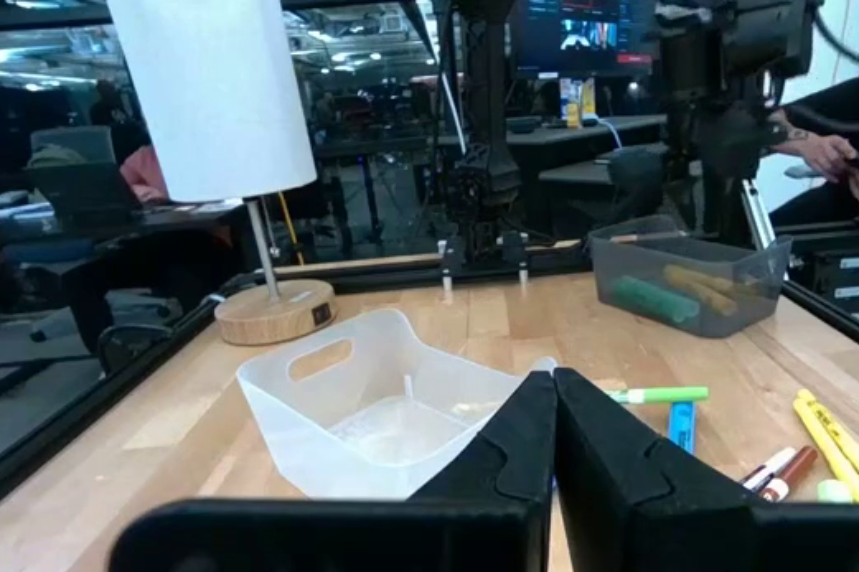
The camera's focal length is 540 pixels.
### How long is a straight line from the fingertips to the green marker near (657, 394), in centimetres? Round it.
Approximately 33 cm

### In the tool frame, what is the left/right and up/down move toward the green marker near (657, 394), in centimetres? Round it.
11 cm to the right and 15 cm down

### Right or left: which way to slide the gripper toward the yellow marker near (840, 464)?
Right

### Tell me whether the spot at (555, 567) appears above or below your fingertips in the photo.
Below

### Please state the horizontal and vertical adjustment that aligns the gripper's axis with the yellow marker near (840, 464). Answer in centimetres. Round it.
20 cm to the right and 16 cm down

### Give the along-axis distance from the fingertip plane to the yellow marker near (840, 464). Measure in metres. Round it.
Approximately 0.19 m

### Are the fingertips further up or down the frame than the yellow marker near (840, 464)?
Up

